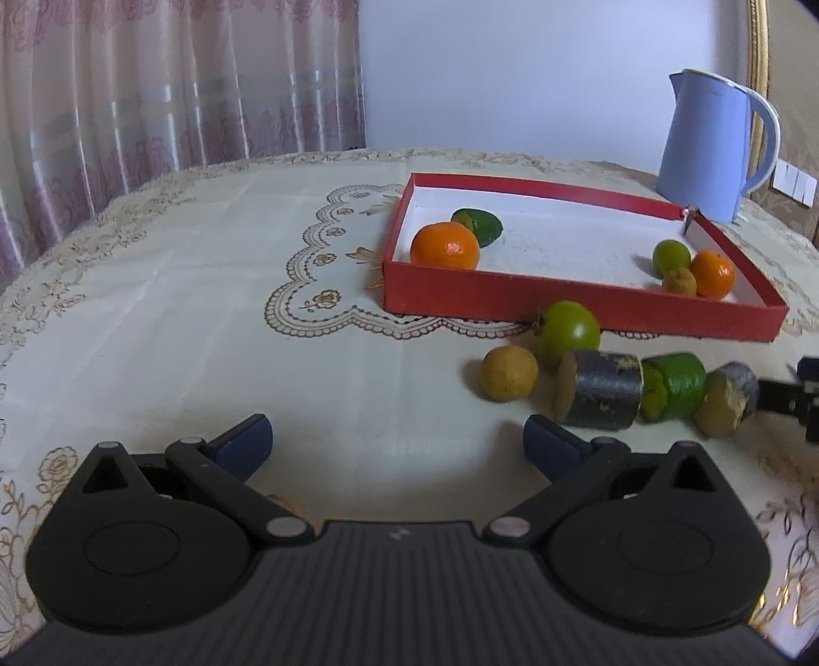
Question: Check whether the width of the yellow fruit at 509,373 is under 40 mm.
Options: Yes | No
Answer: Yes

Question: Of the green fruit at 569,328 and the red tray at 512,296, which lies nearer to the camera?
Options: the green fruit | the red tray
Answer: the green fruit

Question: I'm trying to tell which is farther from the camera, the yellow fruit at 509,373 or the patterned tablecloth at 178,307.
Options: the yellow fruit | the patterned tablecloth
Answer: the patterned tablecloth

